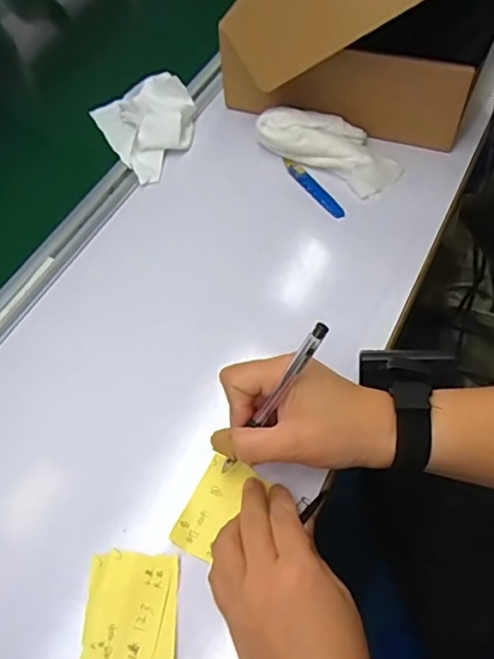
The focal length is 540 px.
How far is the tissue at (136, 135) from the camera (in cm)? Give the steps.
Edges: (111, 149), (191, 96)
True size ≈ 10.5 cm
Size in pixels = √((191 - 111)² + (149 - 96)²) = 96 px
Depth = focal length × true size / size in pixels = 540 × 10.5 / 96 = 59.1 cm
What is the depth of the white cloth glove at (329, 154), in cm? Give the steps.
Edges: (262, 113), (394, 182)
True size ≈ 15.2 cm
Size in pixels = √((394 - 262)² + (182 - 113)²) = 149 px
Depth = focal length × true size / size in pixels = 540 × 15.2 / 149 = 55.1 cm
